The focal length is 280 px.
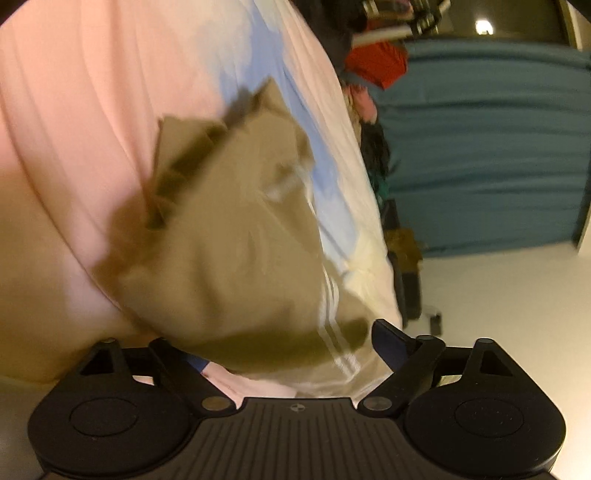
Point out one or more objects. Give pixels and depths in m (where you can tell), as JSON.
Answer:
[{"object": "red cloth", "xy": [376, 62], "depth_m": 0.961}, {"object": "lamp", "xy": [484, 26]}, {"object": "pastel bed sheet", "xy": [81, 110], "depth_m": 0.069}, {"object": "khaki garment", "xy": [236, 236]}, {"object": "teal curtain", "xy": [487, 147], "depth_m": 1.342}]

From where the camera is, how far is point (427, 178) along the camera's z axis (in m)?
1.640

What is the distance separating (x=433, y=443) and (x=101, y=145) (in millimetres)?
139

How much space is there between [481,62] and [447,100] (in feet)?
1.150

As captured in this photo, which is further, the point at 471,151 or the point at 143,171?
the point at 471,151

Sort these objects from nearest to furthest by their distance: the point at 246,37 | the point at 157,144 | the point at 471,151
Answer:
1. the point at 157,144
2. the point at 246,37
3. the point at 471,151

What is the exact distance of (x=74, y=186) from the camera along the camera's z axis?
0.234ft

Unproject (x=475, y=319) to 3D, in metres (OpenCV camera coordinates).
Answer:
(1.229, 0.434, 1.570)

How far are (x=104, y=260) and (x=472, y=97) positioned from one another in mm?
1786

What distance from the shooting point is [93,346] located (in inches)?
3.09

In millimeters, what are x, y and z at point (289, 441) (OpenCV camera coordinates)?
(-1, 39, 49)

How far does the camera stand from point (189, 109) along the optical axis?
0.413 ft

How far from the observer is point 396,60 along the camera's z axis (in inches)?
36.43

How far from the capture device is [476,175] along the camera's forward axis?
1503mm

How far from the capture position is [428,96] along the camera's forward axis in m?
1.241

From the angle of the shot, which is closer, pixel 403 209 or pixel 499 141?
pixel 499 141

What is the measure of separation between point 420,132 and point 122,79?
170.9 centimetres

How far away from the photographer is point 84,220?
77 mm
